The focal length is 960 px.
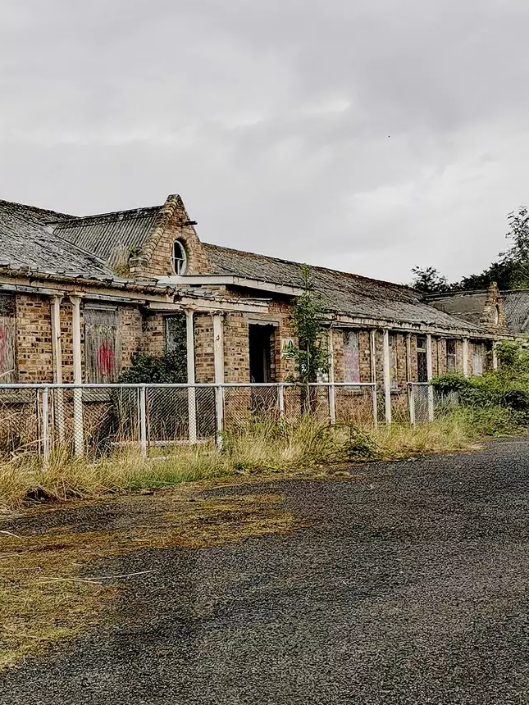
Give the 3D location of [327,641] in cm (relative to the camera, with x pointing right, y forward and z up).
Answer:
(30, 467, -141)

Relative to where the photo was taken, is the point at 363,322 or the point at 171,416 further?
the point at 363,322

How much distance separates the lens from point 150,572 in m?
6.54

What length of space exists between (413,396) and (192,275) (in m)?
5.78

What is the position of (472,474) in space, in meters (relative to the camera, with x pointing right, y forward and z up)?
(2.69, 12.86, -1.61)

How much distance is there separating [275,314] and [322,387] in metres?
2.87

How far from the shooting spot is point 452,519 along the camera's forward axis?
872 centimetres

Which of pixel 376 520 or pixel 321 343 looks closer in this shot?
pixel 376 520

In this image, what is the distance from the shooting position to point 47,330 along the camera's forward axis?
632 inches

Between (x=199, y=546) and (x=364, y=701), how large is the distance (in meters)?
3.90

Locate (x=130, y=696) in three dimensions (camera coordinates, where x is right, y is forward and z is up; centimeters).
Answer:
(-55, 387, -142)

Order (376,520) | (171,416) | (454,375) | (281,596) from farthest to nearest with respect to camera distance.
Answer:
(454,375) → (171,416) → (376,520) → (281,596)

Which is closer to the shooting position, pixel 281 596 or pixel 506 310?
pixel 281 596

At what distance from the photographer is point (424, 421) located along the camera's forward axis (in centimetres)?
2227

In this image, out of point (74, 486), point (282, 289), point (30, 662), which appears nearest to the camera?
point (30, 662)

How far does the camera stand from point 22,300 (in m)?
15.6

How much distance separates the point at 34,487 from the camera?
10.9 m

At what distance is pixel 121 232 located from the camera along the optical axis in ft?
73.9

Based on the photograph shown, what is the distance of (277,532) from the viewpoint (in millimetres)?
8167

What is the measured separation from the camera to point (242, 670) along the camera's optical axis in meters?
4.21

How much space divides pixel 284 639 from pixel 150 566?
226 cm

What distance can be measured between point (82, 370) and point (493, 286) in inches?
1270

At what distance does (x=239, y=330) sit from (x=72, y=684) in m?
17.3
